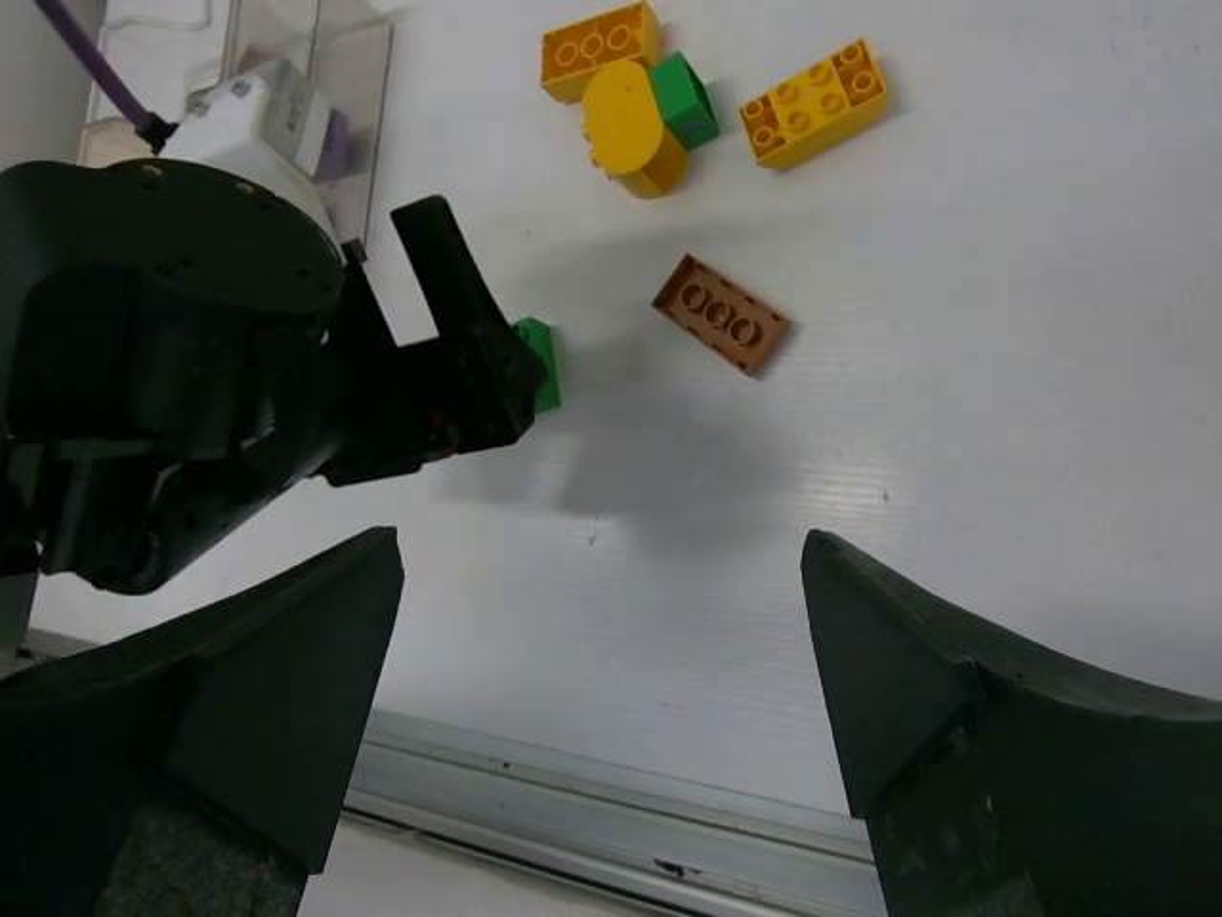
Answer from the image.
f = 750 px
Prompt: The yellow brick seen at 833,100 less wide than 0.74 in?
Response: no

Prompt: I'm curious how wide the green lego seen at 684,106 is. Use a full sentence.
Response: The span of the green lego seen at 684,106 from edge to edge is 2.3 cm.

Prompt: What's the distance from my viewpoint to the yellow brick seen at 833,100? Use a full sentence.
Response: The yellow brick seen at 833,100 sits 33.4 cm from the camera.

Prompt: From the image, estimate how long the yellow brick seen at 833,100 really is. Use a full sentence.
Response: The actual length of the yellow brick seen at 833,100 is close to 6.2 cm.

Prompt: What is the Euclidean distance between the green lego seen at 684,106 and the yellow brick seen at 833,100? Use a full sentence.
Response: The estimated distance from the yellow brick seen at 833,100 to the green lego seen at 684,106 is 6.9 cm.

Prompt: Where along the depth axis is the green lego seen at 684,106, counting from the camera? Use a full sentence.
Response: In this image, the depth of the green lego seen at 684,106 is roughly 35.5 cm.

